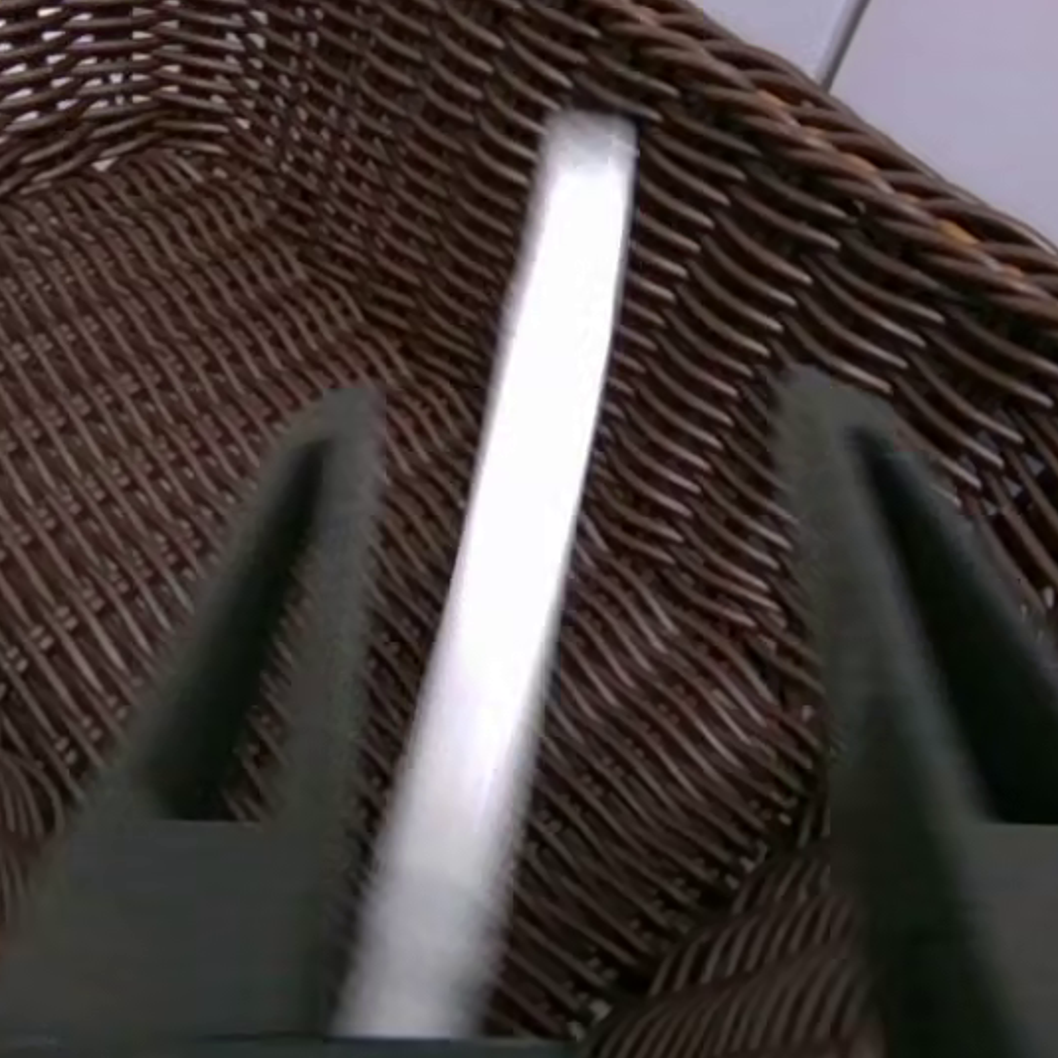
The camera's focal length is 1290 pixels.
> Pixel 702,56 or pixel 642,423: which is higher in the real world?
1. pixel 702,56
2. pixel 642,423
1
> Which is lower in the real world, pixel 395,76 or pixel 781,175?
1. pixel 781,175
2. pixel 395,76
2
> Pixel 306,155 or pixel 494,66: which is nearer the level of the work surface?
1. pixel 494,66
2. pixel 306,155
2
